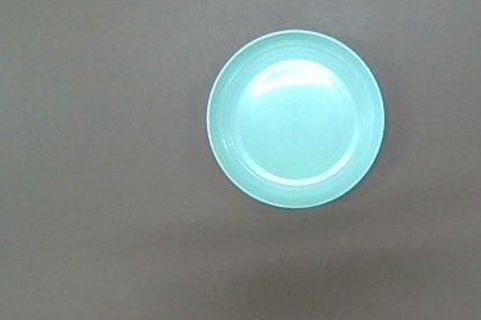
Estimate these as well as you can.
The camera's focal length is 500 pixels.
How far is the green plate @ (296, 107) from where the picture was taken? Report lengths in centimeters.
The camera is 56.8 centimeters from the green plate @ (296, 107).
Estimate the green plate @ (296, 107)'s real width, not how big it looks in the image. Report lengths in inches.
Looks like 7.7 inches.
